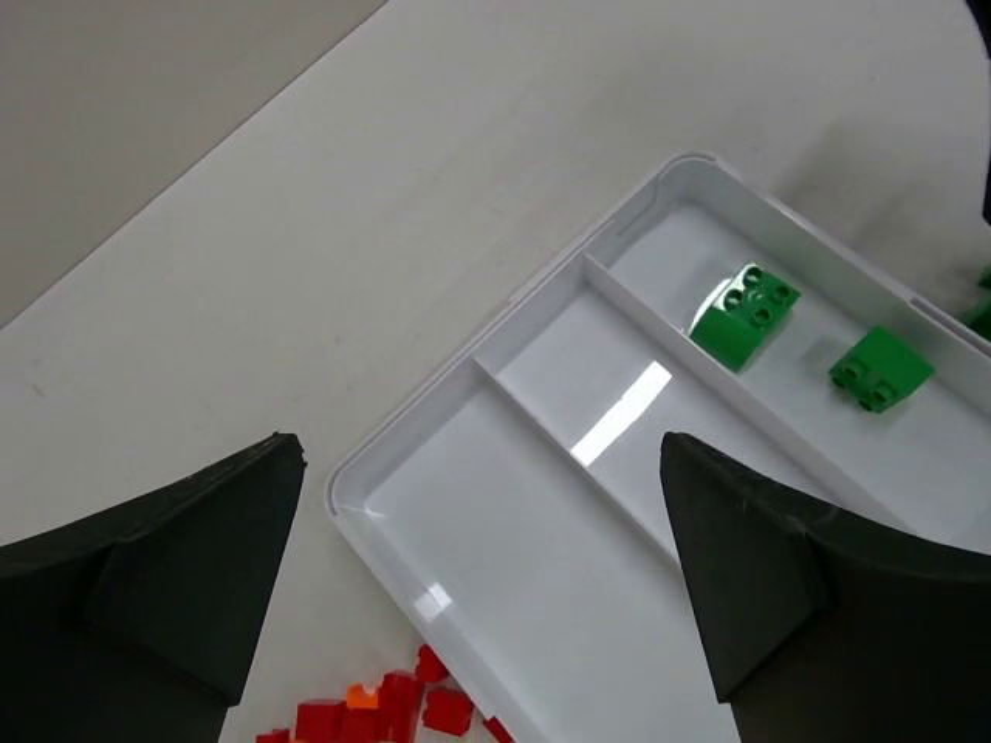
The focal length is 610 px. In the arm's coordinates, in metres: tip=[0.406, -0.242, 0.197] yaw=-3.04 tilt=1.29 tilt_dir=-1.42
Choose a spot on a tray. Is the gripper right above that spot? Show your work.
Tray: at (500, 503)
Spot straight below the gripper: (553, 543)
Gap right in the image ≈ -0.027 m
Gap up in the image ≈ 0.021 m
Image right, in the arm's axes = (cos(yaw), sin(yaw)) = (cos(-3.04), sin(-3.04)) = (-0.995, -0.101)
Image up, in the arm's axes = (-sin(yaw), cos(yaw)) = (0.101, -0.995)
Move = gap right × image right + gap up × image up = -0.027 × (-0.995, -0.101) + 0.021 × (0.101, -0.995) = (0.029, -0.018) m
Target = tip + move = (0.406, -0.242) + (0.029, -0.018) = (0.435, -0.260) m
Length of the move = √(0.029² + (-0.018)²) = 0.034 m
Lined up (within 0.02 m)? 0.034 ≥ 0.02, so no
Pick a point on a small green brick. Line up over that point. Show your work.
Small green brick: at (878, 370)
Spot straight below the gripper: (553, 543)
Gap right in the image ≈ 0.156 m
Gap up in the image ≈ 0.067 m
Image right, in the arm's axes = (cos(yaw), sin(yaw)) = (cos(-3.04), sin(-3.04)) = (-0.995, -0.101)
Image up, in the arm's axes = (-sin(yaw), cos(yaw)) = (0.101, -0.995)
Move = gap right × image right + gap up × image up = 0.156 × (-0.995, -0.101) + 0.067 × (0.101, -0.995) = (-0.148, -0.082) m
Target = tip + move = (0.406, -0.242) + (-0.148, -0.082) = (0.258, -0.324) m
Length of the move = √((-0.148)² + (-0.082)²) = 0.169 m
Lined up before the move (within 0.02 m)? 0.169 ≥ 0.02, so no
